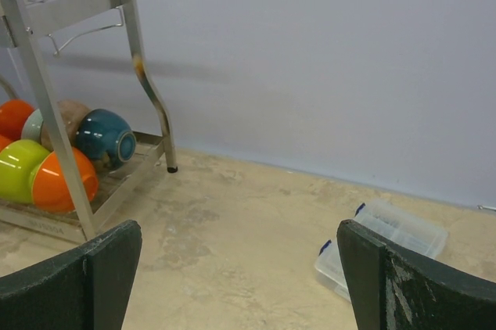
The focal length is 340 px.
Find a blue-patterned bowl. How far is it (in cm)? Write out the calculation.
Pixel: (106, 142)
Opposite edges: (85, 116), (125, 162)
Span in pixels = sqrt((125 - 85)**2 + (162 - 116)**2) = 61 px
True span ~ 10.6 cm
Distance = focal length * true span / span in pixels = 340 * 10.6 / 61 = 59.1 cm
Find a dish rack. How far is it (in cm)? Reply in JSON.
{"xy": [7, 23], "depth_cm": 32.2}
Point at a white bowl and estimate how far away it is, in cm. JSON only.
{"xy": [32, 127], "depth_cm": 64.1}
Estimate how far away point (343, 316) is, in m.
0.49
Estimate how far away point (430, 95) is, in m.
0.60
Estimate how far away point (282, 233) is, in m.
0.61
